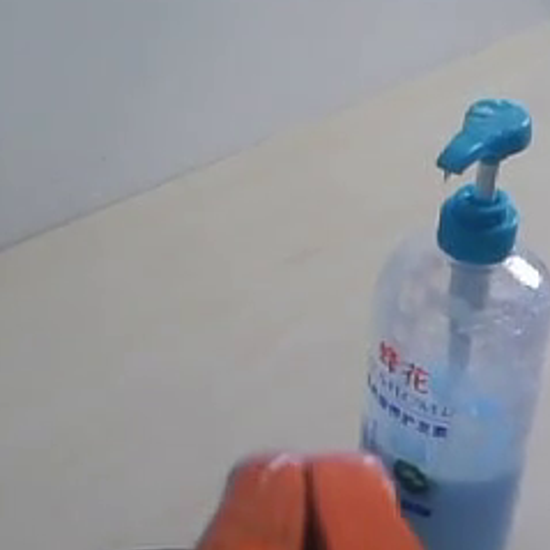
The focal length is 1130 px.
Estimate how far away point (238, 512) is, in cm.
10.1
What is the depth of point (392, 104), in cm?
99.2
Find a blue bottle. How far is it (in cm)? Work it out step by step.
Position in the image: (463, 298)
Edges: (374, 320), (545, 357)
Apparent size = sqrt((545 - 374)^2 + (357 - 320)^2) = 175 px
Physical size: about 7.8 cm
Distance = focal length * physical size / apparent size = 1130 * 7.8 / 175 = 50.4 cm
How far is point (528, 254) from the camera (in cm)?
51.7
